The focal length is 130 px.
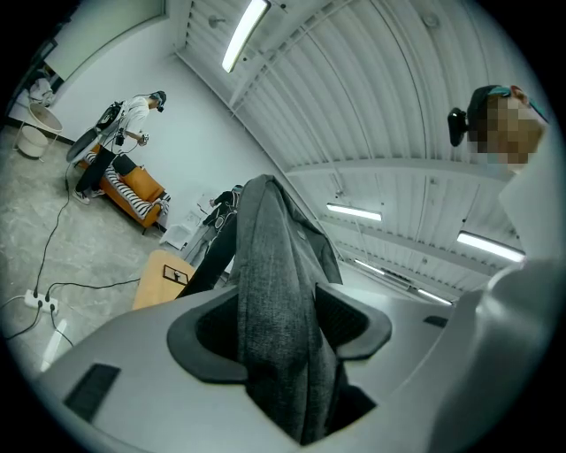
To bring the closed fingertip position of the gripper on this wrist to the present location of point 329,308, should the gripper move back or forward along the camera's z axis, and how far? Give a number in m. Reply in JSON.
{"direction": "back", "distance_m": 0.022}

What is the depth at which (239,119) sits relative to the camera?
6.711 ft

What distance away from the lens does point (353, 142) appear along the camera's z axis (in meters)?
1.391

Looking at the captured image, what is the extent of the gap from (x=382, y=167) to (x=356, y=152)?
0.404m

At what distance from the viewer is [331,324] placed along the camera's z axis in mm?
85

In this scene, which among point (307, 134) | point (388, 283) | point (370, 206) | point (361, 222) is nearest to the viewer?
point (307, 134)

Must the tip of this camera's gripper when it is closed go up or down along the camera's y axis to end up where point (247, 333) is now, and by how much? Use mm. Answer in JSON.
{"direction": "down", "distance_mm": 24}

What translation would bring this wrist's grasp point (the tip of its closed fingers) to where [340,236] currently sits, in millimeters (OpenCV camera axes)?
(1843, 362, 3955)

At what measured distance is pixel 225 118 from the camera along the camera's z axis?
1908mm

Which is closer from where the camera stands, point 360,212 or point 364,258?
point 360,212

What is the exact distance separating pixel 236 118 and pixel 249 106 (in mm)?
369

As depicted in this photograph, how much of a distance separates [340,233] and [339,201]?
152.1 cm

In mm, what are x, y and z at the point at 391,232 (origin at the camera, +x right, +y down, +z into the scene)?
(2158, 169, 2210)

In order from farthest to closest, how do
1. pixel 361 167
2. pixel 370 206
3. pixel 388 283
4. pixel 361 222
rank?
pixel 388 283, pixel 361 222, pixel 370 206, pixel 361 167

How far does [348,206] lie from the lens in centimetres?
212.1

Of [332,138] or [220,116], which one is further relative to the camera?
[220,116]

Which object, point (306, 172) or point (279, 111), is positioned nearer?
point (279, 111)

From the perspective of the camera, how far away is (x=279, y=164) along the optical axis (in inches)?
101.24

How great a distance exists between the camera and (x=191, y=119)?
63.32 inches

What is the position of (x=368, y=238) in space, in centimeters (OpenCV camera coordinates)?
(212.7, 36.4, 295.7)

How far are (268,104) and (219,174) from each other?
1383mm

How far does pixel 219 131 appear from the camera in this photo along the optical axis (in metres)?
1.930

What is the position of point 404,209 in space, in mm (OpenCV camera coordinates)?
(1841, -219, 1589)

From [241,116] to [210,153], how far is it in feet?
2.842

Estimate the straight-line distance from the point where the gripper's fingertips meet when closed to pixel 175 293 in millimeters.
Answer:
919

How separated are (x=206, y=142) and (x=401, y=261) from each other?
4981 millimetres

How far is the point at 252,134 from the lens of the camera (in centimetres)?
215.6
